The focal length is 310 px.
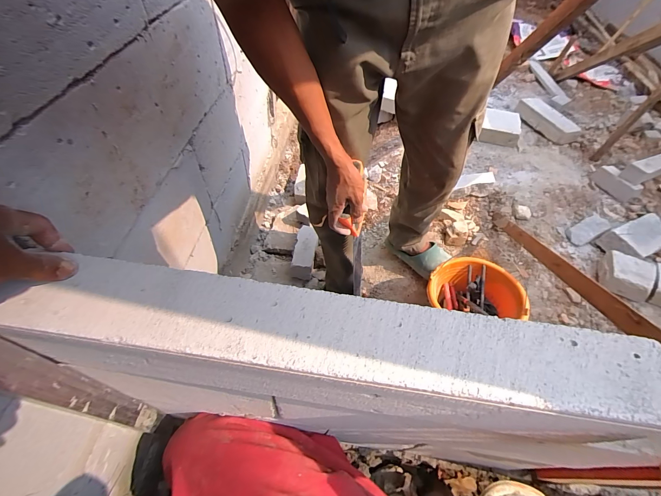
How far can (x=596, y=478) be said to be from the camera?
1.542 feet

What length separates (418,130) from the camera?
24.91 inches

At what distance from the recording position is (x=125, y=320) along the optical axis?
0.254m

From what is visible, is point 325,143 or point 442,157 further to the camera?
point 442,157

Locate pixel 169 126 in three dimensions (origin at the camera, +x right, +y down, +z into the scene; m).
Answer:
(-0.296, -0.223, 0.562)

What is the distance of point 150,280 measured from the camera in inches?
11.01

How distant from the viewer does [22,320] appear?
0.251 meters

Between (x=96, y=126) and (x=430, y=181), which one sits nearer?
(x=96, y=126)

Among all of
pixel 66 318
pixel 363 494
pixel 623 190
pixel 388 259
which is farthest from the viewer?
pixel 623 190

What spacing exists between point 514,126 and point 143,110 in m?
1.609

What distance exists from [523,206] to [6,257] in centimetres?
145.4

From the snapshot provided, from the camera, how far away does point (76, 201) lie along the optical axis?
38.2 centimetres

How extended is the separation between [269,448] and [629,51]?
7.392ft

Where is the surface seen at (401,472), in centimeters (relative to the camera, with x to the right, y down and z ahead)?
(15.6, 49.0, 66.6)

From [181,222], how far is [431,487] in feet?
2.642

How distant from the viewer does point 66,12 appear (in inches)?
13.15

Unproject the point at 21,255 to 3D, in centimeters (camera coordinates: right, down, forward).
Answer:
(-23.7, 0.6, 23.4)

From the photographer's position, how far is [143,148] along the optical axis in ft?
1.641

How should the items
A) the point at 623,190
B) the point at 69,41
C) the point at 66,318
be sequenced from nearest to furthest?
the point at 66,318
the point at 69,41
the point at 623,190

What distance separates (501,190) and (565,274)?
67.0 centimetres

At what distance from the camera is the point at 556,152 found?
4.938 ft

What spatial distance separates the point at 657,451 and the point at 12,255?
2.180ft

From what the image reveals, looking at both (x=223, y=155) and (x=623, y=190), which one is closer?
(x=223, y=155)
